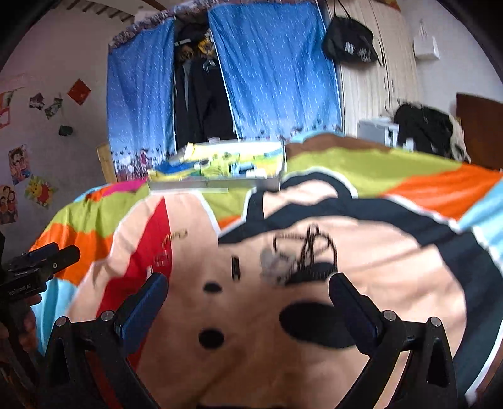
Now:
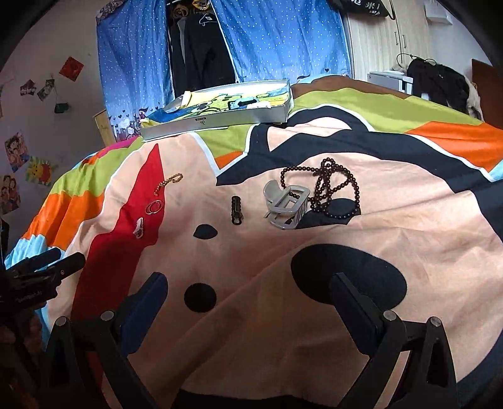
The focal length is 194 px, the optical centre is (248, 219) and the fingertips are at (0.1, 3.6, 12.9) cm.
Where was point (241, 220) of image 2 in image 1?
[240, 277]
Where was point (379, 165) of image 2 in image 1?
[356, 229]
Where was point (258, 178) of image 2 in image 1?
[254, 242]
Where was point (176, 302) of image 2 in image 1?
[190, 342]
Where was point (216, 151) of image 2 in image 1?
[217, 213]
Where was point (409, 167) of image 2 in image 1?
[382, 228]
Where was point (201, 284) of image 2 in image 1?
[209, 329]
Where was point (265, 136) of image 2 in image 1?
[260, 201]
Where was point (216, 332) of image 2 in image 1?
[224, 365]
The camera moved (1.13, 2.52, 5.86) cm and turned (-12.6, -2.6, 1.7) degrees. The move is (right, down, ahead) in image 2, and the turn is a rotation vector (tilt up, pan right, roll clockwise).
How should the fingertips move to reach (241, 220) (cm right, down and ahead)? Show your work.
Same point in image 1: (240, 277)
Lens distortion: too large to triangulate
Depth by eye ≈ 25.2 cm
Right of the camera = (x - centre x) × depth / focal length = (241 - 248) × 25.2 / 194 = -0.9 cm
Down from the camera = (y - centre y) × depth / focal length = (220 - 219) × 25.2 / 194 = 0.1 cm
Offset = (right, down, depth) - fingertips = (-0.9, 0.1, 25.2) - (0.1, 3.6, 12.9) = (-1.0, -3.5, 12.3) cm
Between the fingers? no
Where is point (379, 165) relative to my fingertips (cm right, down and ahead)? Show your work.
Same point in image 1: (356, 229)
Lens distortion: too large to triangulate
Depth by eye ≈ 22.6 cm
Right of the camera ≈ 19.0 cm
Down from the camera ≈ -7.7 cm
Offset = (right, down, depth) - fingertips = (19.0, -7.7, 22.6) - (0.1, 3.6, 12.9) = (18.9, -11.3, 9.7) cm
Between the fingers? no
